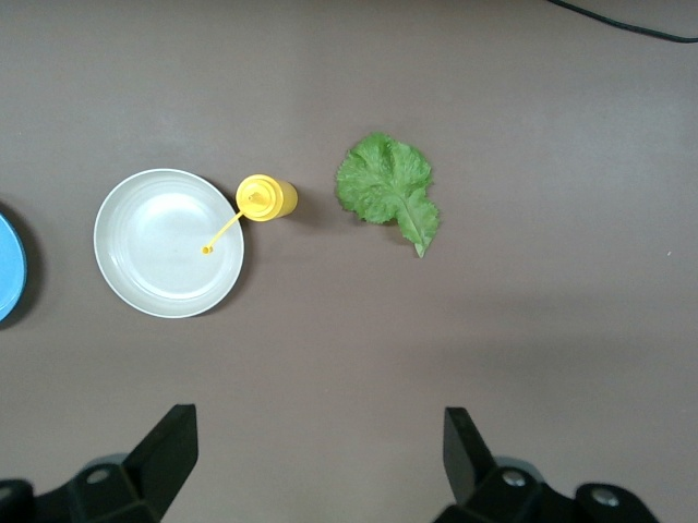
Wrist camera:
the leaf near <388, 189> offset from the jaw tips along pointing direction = 406 mm.
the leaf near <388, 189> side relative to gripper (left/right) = Right.
